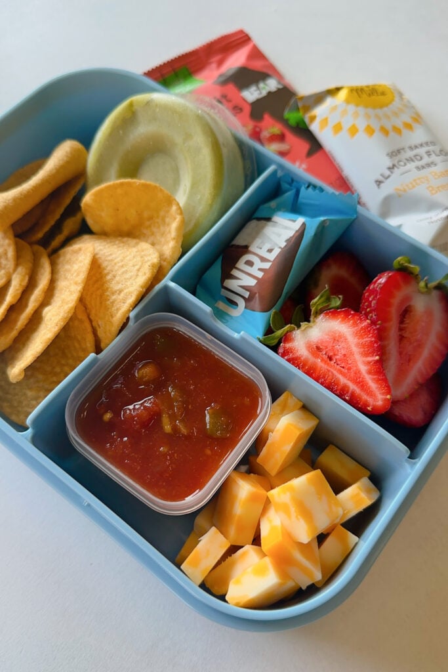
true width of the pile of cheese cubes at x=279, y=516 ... 0.071 meters.
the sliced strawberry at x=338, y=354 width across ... 0.032 meters.
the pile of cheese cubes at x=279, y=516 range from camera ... 0.322 meters.
